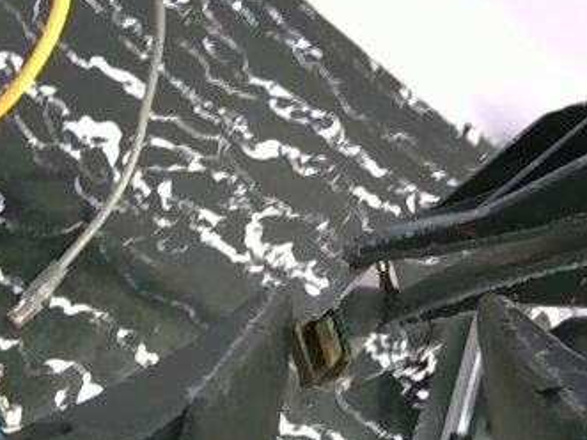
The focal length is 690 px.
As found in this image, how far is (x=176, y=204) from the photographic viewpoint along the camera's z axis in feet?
1.801

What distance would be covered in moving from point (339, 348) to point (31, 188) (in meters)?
0.402

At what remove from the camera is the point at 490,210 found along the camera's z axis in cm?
16.0

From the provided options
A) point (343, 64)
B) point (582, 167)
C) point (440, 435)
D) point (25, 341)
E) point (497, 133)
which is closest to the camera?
point (582, 167)

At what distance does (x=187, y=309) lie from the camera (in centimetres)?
52.6

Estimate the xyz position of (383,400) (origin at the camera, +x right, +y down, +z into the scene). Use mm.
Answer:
(78, 154, 587)

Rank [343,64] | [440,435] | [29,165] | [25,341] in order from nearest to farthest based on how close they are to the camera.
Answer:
1. [25,341]
2. [29,165]
3. [440,435]
4. [343,64]

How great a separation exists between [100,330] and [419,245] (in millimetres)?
365

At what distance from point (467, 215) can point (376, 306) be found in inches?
1.28

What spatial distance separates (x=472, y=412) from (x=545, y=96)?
36.4 cm

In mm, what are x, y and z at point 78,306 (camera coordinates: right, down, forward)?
(-142, 58, 489)

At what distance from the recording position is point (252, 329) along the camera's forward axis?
121 mm

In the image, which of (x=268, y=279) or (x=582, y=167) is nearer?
(x=582, y=167)

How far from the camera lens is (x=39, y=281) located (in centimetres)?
46.6

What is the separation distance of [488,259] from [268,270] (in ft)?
1.336

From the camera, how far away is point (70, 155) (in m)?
0.520

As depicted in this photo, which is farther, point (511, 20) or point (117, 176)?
point (511, 20)

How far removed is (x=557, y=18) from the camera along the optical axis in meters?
0.670

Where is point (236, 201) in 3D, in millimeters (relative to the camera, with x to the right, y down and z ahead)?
(-44, -15, 578)

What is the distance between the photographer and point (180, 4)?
0.612 meters

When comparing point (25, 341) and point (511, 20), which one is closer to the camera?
point (25, 341)

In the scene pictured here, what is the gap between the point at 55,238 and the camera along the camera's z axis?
49.6 centimetres

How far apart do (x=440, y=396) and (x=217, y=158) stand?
0.293 metres
